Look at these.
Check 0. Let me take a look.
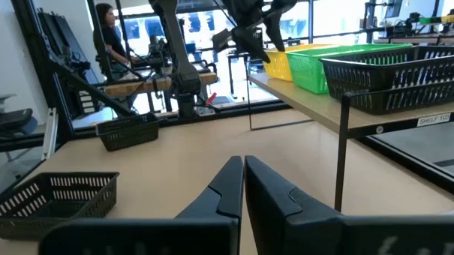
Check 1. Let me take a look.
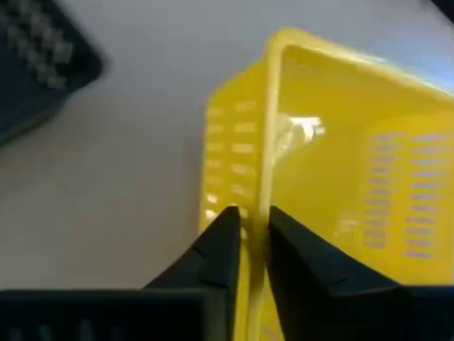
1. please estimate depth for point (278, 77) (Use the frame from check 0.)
19.1 inches
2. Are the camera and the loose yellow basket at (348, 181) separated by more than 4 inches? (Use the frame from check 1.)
yes
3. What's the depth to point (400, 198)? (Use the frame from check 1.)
7.1 inches
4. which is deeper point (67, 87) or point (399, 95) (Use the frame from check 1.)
point (399, 95)
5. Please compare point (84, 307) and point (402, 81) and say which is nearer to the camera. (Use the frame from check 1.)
point (84, 307)
